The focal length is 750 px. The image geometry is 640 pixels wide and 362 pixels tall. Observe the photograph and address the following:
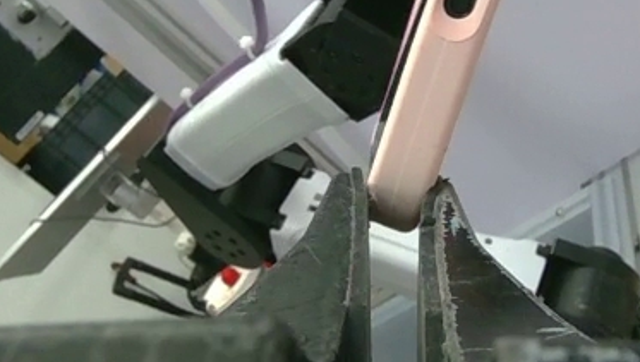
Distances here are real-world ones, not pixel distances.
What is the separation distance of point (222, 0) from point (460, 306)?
82.3cm

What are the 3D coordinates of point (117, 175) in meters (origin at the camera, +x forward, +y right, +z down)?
(1.269, -0.327, -0.012)

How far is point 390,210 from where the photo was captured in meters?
0.128

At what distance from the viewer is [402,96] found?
0.423ft

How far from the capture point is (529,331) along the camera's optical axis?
0.076 metres

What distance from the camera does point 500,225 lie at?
0.882 m

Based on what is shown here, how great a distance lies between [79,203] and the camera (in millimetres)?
1250

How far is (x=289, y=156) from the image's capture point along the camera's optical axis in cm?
57.3

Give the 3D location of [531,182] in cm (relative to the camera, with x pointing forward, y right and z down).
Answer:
(82.8, 24.0, 0.2)

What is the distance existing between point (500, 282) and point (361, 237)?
0.94 inches

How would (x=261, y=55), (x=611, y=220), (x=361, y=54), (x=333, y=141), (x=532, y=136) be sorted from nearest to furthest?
(x=361, y=54) → (x=261, y=55) → (x=611, y=220) → (x=532, y=136) → (x=333, y=141)

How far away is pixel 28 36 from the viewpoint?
1.167 meters

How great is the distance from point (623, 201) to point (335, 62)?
0.483 metres

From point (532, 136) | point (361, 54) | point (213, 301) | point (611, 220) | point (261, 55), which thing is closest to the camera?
point (361, 54)

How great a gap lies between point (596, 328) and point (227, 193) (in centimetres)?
27.1

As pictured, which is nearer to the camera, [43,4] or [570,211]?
[570,211]

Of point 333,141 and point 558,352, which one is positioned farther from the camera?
point 333,141

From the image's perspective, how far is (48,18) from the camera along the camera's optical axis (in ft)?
3.855

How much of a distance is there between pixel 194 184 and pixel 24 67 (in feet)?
2.442

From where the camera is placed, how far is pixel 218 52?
80.7 cm

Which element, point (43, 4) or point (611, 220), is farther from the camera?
point (43, 4)

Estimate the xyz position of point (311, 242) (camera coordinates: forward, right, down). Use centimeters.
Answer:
(10.7, -0.1, 0.8)

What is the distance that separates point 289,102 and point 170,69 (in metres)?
0.640
